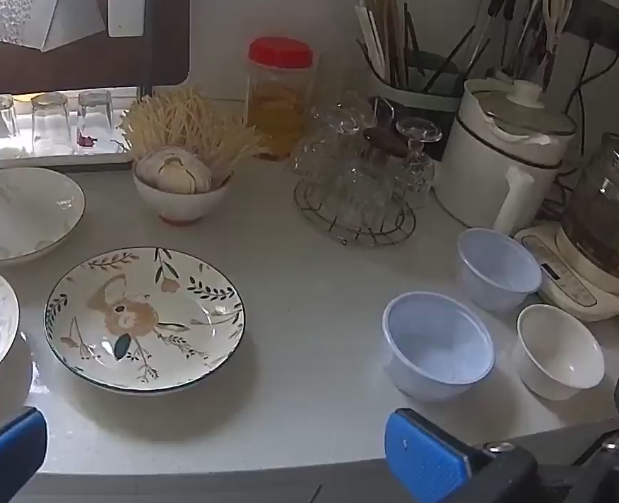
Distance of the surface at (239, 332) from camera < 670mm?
Yes
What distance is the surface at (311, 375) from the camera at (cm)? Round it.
49cm
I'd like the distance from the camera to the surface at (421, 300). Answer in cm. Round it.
54cm
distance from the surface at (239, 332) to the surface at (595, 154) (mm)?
535mm
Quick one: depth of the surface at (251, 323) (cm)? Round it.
52cm
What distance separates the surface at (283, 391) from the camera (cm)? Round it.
47cm
